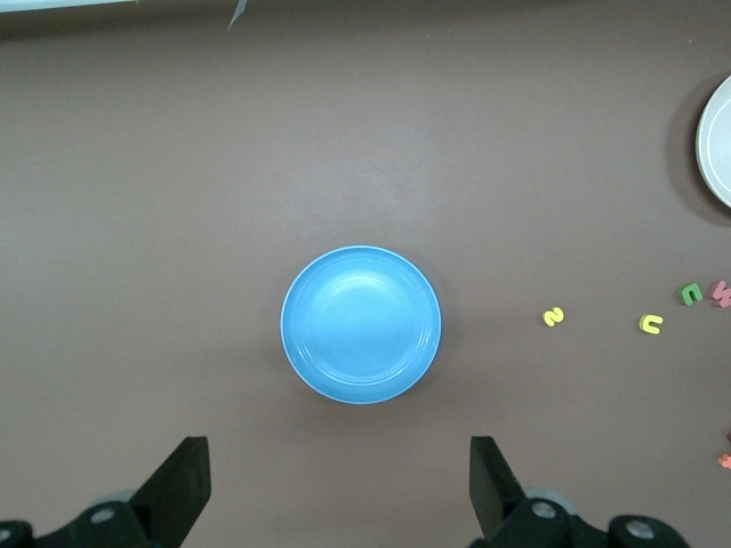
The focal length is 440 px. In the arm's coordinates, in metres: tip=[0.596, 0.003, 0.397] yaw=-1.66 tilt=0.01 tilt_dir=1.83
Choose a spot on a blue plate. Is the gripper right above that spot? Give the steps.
Blue plate: pixel (361, 319)
Where the gripper would land: (363, 299)
Gap right in the image ~ -0.003 m
Gap up in the image ~ -0.024 m
Image right, in the arm's axes = (cos(yaw), sin(yaw)) = (cos(-1.66), sin(-1.66)) = (-0.089, -0.996)
Image up, in the arm's axes = (-sin(yaw), cos(yaw)) = (0.996, -0.089)
Move = gap right * image right + gap up * image up = -0.003 * (-0.089, -0.996) + (-0.024) * (0.996, -0.089) = (-0.024, 0.005) m
Target = tip + move = (0.596, 0.003) + (-0.024, 0.005) = (0.572, 0.008) m
Distance to move = sqrt((-0.024)**2 + 0.005**2) = 0.025 m
Lined up (within 0.02 m)? 0.025 >= 0.02, so no
